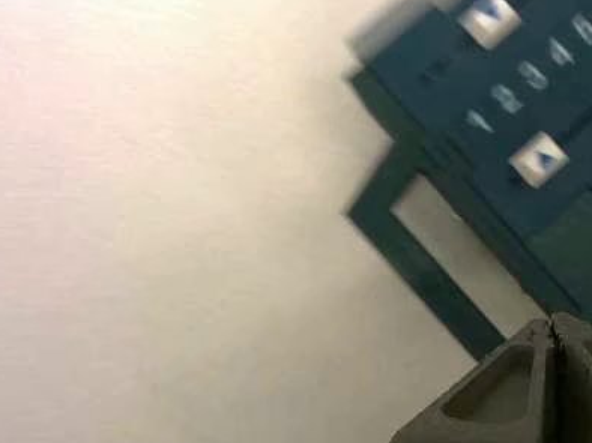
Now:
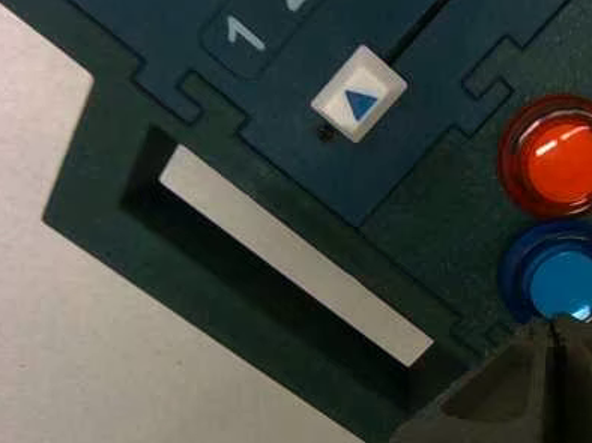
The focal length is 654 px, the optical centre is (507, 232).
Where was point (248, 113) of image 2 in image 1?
[475, 166]
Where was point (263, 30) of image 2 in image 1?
[491, 121]
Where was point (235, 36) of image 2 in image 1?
[475, 122]
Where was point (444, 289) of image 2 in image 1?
[571, 289]
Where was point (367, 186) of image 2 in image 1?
[534, 217]
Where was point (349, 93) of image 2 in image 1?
[541, 155]
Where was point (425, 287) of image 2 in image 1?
[560, 287]
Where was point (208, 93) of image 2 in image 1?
[454, 152]
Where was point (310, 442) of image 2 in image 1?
out of view
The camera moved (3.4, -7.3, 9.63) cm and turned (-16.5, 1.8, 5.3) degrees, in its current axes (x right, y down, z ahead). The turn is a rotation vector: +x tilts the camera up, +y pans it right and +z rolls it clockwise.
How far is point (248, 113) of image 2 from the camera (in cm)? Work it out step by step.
In image 1: (475, 166)
Lens distortion: small
Without the rotation = (475, 166) rotated by (16.5, -1.8, -5.3) degrees = (435, -31)
Shift in x = 435 - 248 = 187 px
Pixels from centre = 435 - 507 = -72 px
Depth = (focal length × move right - pixels from centre × move ahead) / shift = (654 × 3.4 - (-72) × 9.63) / 187 = (2223.6 - (-693.36)) / 187 = 2916.96 / 187 = 15.6 cm
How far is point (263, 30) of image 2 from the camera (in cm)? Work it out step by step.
In image 1: (491, 121)
Lens distortion: small
Without the rotation = (491, 121) rotated by (16.5, -1.8, -5.3) degrees = (447, -86)
Shift in x = 447 - 263 = 184 px
Pixels from centre = 447 - 507 = -60 px
Depth = (focal length × move right - pixels from centre × move ahead) / shift = (654 × 3.4 - (-60) × 9.63) / 184 = (2223.6 - (-577.8)) / 184 = 2801.4 / 184 = 15.2 cm
